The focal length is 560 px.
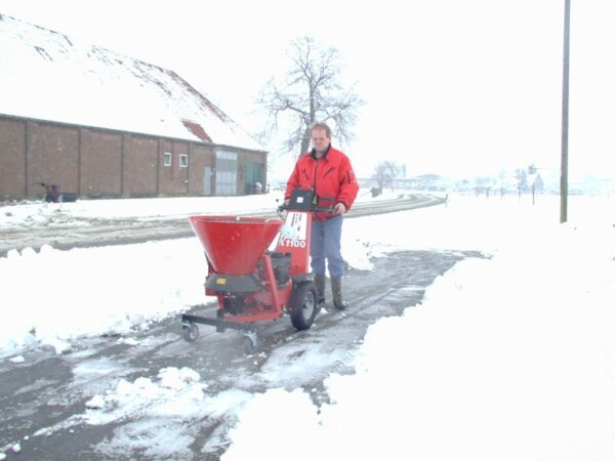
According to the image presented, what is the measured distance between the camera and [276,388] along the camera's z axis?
3.53 metres

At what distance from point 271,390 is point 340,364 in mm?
750

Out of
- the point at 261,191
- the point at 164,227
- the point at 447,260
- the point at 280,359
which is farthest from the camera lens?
the point at 261,191

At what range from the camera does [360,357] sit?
4.18 metres

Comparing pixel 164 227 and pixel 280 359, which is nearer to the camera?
pixel 280 359

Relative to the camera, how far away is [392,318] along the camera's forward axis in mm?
5258

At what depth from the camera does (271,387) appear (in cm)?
358

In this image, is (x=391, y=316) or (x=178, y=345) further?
(x=391, y=316)

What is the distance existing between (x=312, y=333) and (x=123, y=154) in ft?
79.8

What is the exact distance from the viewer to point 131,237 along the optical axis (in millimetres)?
11617

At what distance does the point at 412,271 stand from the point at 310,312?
3730mm

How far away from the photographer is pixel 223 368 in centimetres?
397

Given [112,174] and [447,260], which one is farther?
[112,174]

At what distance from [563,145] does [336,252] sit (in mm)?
13202

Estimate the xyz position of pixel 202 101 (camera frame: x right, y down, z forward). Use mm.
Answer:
(-6882, -8426, 36750)

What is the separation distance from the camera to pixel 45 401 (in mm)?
3350

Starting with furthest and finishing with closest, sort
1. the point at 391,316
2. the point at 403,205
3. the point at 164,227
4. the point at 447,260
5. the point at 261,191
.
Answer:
the point at 261,191 → the point at 403,205 → the point at 164,227 → the point at 447,260 → the point at 391,316

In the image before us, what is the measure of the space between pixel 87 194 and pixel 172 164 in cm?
620

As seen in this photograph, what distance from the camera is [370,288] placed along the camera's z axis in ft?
23.6

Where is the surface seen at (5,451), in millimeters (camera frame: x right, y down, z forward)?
(-1457, 1066, 2707)

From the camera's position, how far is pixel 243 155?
37625 mm

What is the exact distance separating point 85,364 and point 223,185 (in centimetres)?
3243

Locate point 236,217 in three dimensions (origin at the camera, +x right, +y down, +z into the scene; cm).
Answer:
(-61, -11, 480)
